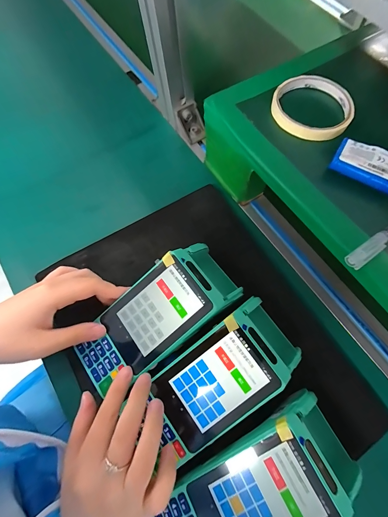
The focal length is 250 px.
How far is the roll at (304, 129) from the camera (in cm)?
27.8
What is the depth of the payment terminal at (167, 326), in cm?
25.9
